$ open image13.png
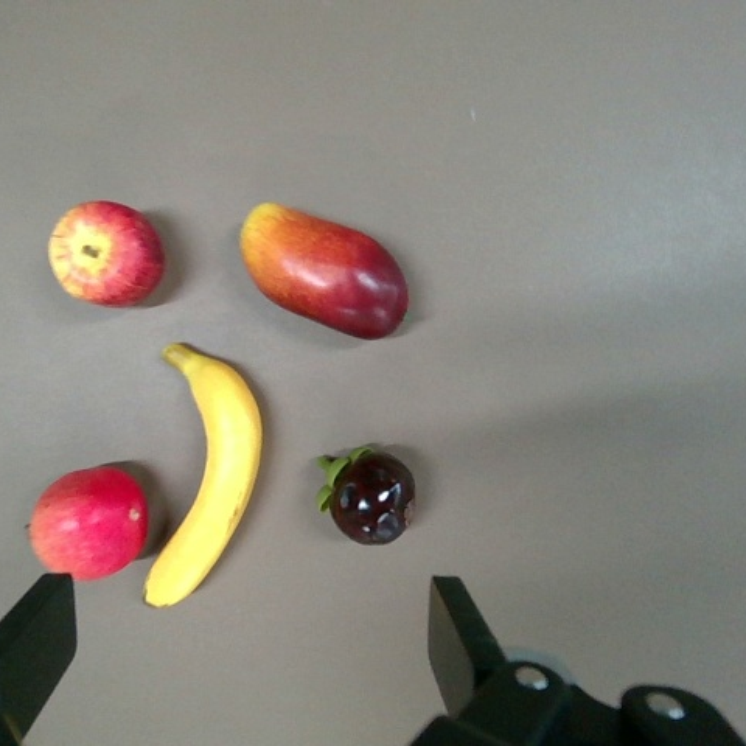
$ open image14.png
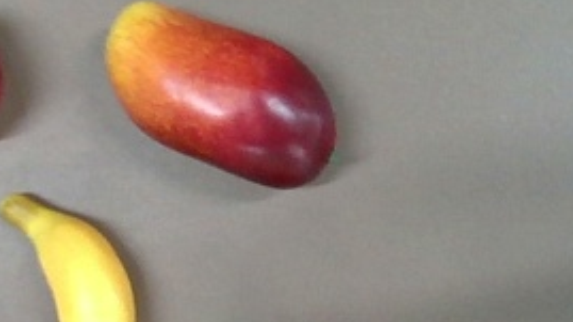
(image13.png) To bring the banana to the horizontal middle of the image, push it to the right.
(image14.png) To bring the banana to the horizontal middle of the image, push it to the right.
